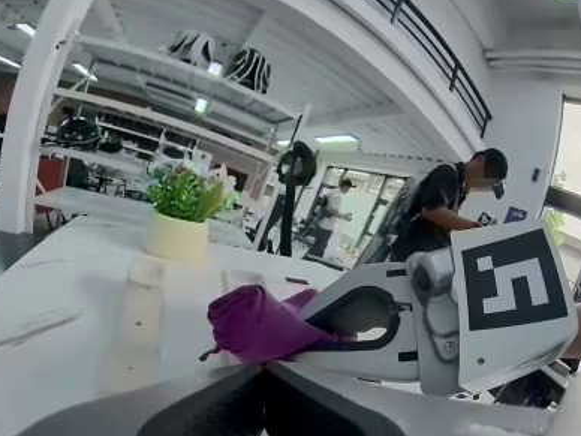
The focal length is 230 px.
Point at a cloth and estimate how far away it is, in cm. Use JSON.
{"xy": [258, 327], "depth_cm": 16.6}
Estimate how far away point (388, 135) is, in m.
3.317
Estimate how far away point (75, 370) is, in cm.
14.6
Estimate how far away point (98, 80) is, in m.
3.566
